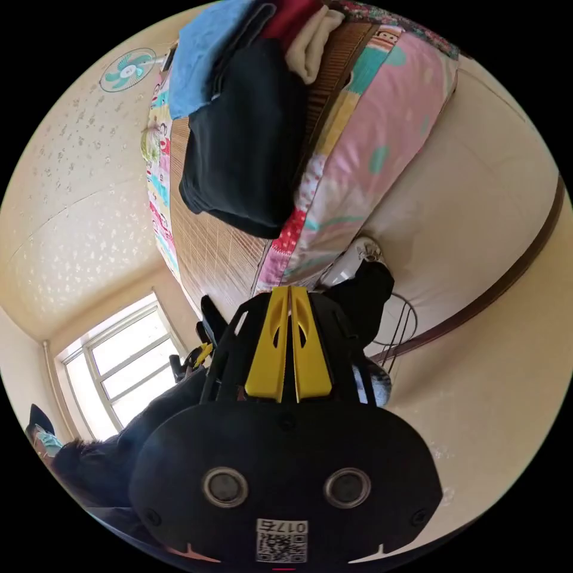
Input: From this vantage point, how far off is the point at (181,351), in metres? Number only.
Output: 1.82
